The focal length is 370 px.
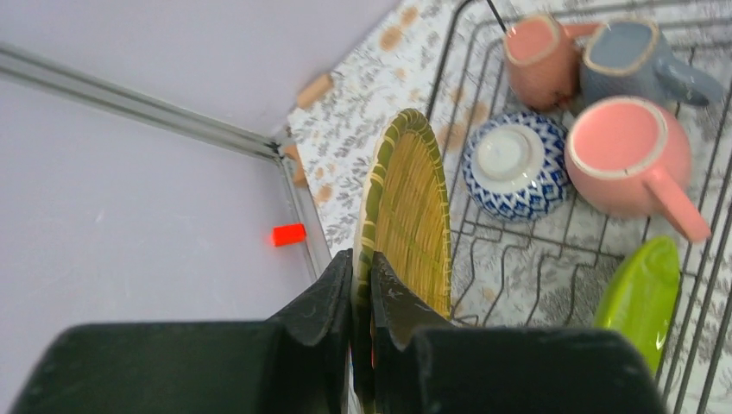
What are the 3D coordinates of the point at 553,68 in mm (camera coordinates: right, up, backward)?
(158, 121, -314)

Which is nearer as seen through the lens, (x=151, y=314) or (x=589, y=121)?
(x=589, y=121)

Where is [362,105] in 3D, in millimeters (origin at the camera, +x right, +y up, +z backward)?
(-7, 163, -575)

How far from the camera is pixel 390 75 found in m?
0.550

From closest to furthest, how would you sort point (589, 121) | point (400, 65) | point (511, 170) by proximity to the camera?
point (589, 121), point (511, 170), point (400, 65)

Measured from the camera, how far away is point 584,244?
1.190 ft

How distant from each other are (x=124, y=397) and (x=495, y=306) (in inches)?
16.49

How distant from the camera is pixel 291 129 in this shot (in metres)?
0.677

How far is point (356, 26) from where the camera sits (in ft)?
1.885

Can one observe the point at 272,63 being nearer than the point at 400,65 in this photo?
No

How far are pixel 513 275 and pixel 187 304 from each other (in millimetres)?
388

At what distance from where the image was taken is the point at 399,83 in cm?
53.8

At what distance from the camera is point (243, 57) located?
55.4 cm

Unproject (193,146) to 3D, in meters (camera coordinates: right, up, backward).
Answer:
(-0.284, 0.106, -0.603)

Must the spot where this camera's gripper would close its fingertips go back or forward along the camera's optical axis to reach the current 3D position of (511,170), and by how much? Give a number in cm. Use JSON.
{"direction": "forward", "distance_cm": 19.2}

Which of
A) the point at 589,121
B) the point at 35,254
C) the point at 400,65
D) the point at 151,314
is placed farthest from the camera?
the point at 400,65

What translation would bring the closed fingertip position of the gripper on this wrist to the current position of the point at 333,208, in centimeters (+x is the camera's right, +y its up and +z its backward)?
(-5.1, 2.3, -43.1)

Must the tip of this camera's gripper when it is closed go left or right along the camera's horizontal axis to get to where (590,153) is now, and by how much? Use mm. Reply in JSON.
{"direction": "right", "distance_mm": 158}

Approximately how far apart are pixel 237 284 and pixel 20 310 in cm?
23.3

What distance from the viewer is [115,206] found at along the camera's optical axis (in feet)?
1.485

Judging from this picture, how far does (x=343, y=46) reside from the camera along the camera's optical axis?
0.601m

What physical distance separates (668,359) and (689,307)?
1.86 inches

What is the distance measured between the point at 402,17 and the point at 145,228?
1.527 feet

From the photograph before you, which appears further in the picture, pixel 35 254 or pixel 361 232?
pixel 35 254

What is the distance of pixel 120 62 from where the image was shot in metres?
0.495

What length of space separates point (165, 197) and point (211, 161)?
0.120 meters

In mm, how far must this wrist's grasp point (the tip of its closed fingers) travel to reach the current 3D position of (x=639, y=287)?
208
